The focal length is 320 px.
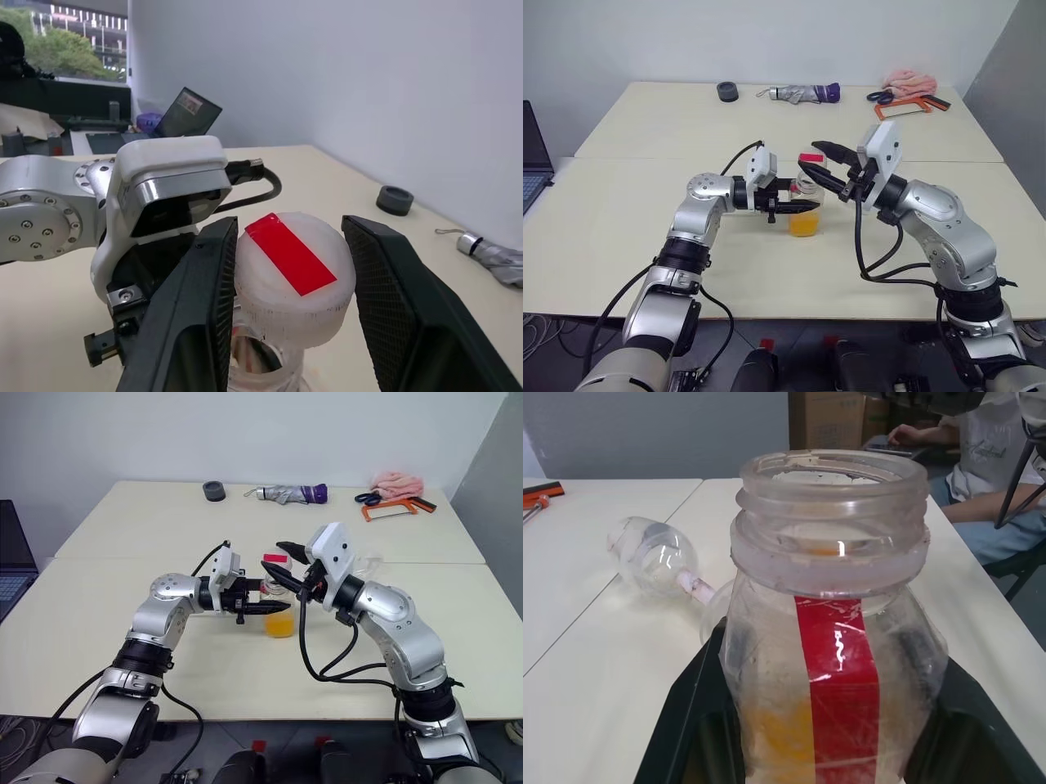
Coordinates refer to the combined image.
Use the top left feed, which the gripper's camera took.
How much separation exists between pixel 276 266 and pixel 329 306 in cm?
1.7

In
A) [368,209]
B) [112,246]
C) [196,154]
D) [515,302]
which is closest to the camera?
[196,154]

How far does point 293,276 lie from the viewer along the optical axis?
0.085m

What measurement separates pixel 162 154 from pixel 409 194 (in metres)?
0.620

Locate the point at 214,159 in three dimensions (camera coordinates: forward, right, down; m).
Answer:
(0.141, -0.019, -0.016)

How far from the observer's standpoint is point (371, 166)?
791 millimetres

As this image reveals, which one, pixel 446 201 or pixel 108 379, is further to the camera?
pixel 446 201

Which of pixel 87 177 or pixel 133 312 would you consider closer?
pixel 133 312

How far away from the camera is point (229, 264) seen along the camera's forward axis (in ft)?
0.260

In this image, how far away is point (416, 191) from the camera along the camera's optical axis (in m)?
0.699

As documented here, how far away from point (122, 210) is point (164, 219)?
0.020 m

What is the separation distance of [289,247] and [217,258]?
0.026m

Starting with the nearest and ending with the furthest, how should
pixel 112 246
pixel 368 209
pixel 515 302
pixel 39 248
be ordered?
pixel 112 246
pixel 39 248
pixel 515 302
pixel 368 209

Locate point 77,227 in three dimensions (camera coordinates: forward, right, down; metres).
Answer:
(0.216, -0.121, 0.022)

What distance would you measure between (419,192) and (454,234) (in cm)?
13.0

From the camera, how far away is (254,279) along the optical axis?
0.086m

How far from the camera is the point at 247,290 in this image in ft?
0.279

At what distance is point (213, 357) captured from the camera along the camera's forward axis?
0.060 m

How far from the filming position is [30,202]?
196mm

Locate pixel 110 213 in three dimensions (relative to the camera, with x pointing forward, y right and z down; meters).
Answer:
(0.162, -0.074, 0.009)

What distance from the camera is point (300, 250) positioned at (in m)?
0.090

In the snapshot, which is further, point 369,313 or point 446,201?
point 446,201

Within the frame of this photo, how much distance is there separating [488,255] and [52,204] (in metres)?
0.583
